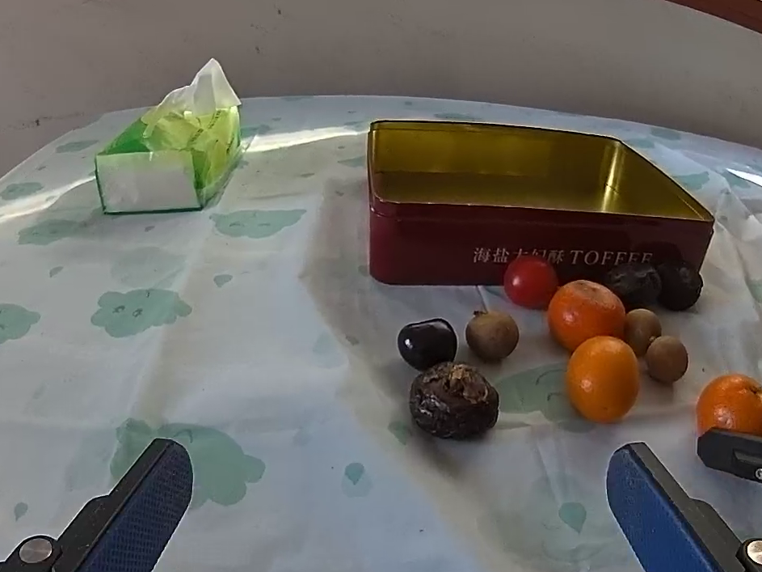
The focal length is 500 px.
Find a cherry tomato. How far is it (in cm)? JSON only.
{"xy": [528, 278], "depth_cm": 26.7}
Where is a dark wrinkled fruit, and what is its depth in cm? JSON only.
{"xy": [452, 399], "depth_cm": 19.4}
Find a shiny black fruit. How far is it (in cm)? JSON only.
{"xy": [680, 281], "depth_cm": 27.6}
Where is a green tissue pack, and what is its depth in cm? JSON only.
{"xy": [178, 154], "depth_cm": 34.1}
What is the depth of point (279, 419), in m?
0.202
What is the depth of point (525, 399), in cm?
22.1
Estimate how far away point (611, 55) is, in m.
0.722
